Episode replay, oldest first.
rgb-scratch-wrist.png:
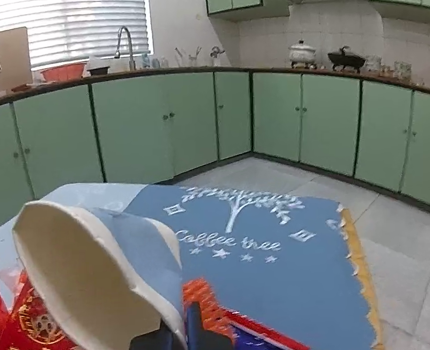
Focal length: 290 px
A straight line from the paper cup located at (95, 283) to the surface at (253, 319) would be 6.6 inches long.
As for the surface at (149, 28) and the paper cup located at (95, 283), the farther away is the surface at (149, 28).
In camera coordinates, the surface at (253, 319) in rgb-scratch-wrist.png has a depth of 8.9 inches.
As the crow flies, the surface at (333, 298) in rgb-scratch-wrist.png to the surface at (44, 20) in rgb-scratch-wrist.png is 88.1 inches.
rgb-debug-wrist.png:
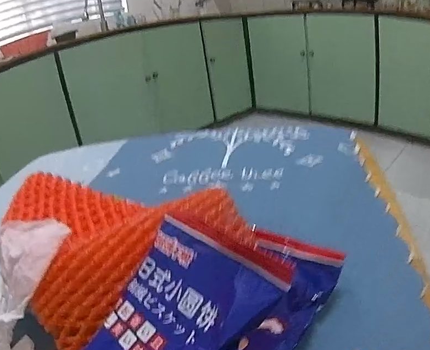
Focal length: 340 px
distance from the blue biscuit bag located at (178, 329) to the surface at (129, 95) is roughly 68.9 inches
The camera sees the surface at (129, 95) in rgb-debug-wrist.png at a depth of 68.8 inches.
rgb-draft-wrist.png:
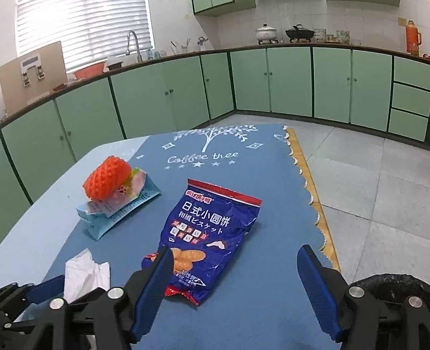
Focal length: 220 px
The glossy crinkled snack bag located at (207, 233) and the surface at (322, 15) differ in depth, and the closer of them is the glossy crinkled snack bag located at (207, 233).
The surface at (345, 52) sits 55.2 inches from the camera.
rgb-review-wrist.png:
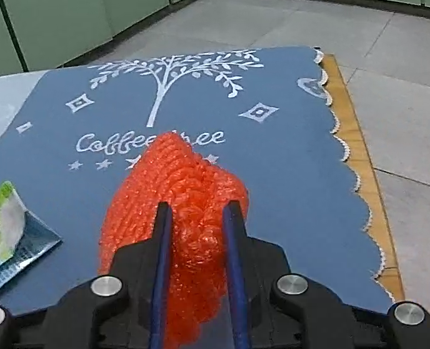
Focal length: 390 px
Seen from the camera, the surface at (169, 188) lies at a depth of 5.9 inches.
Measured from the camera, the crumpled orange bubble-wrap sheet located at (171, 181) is 6.0 inches away.
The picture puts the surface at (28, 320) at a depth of 2.8 inches.
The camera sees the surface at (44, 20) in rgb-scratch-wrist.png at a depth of 62.4 inches.
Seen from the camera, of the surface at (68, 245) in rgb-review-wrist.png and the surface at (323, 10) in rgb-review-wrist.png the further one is the surface at (323, 10) in rgb-review-wrist.png.
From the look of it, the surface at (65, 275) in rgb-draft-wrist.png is 7.1 inches from the camera.
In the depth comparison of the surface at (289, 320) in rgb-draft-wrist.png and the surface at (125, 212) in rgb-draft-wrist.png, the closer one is the surface at (289, 320) in rgb-draft-wrist.png.
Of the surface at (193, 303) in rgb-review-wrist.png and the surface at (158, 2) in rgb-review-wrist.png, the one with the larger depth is the surface at (158, 2) in rgb-review-wrist.png.
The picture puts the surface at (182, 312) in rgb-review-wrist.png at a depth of 4.8 inches.
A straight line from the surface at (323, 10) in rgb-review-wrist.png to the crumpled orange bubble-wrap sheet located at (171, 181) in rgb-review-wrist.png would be 77.4 inches long.
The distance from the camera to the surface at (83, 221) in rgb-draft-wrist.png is 11.3 inches.
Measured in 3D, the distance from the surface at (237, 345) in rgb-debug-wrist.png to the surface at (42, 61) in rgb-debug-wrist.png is 63.2 inches.
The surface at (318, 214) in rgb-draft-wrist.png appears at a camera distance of 9.2 inches.
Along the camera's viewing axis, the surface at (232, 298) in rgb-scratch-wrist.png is 9.9 inches out.
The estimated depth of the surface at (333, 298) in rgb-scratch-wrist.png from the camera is 9.7 inches.
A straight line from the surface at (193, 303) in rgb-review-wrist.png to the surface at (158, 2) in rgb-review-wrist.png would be 81.8 inches long.
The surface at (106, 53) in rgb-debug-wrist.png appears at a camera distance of 62.7 inches.
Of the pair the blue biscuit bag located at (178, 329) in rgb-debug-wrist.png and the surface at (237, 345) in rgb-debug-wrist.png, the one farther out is the blue biscuit bag located at (178, 329) in rgb-debug-wrist.png.
